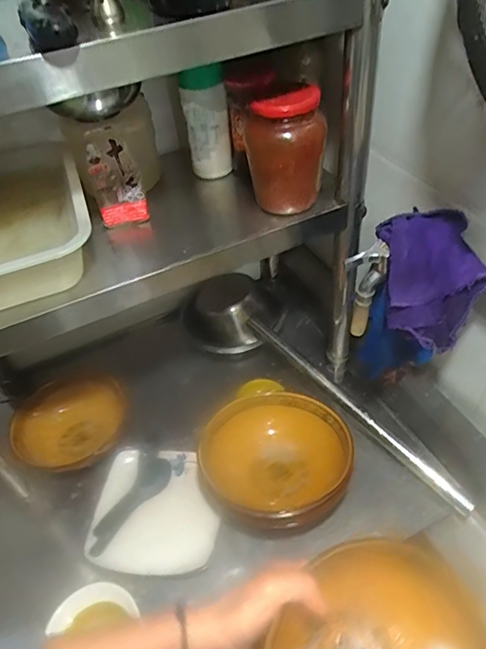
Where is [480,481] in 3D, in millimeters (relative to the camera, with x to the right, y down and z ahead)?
(327, 217, 666)

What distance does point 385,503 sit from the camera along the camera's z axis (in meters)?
0.712

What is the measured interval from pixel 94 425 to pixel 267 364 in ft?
1.068

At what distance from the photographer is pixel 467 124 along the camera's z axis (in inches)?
20.23

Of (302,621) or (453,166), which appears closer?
(302,621)

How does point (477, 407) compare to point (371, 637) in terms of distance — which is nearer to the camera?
point (371, 637)

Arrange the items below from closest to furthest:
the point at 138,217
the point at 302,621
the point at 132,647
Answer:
the point at 132,647 < the point at 302,621 < the point at 138,217

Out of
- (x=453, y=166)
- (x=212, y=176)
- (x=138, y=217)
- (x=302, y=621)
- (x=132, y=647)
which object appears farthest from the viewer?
(x=212, y=176)

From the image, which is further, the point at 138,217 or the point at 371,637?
the point at 138,217

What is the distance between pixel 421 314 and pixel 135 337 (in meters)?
0.570

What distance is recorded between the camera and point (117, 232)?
0.637 metres

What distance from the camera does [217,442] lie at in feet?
2.345

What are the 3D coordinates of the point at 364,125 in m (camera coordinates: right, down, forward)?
(0.143, -0.234, 0.569)

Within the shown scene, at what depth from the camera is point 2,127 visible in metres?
0.600

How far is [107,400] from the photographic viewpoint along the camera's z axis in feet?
2.731

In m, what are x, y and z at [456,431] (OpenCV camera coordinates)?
(0.302, 0.151, 0.681)

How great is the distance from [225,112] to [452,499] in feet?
2.018

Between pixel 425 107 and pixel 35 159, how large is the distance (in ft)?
1.745

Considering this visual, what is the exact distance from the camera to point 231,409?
0.741m

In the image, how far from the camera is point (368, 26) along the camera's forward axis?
1.609ft

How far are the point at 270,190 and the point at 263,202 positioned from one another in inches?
0.84

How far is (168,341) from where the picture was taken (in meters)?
0.940

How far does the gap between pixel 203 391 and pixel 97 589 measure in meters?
0.350
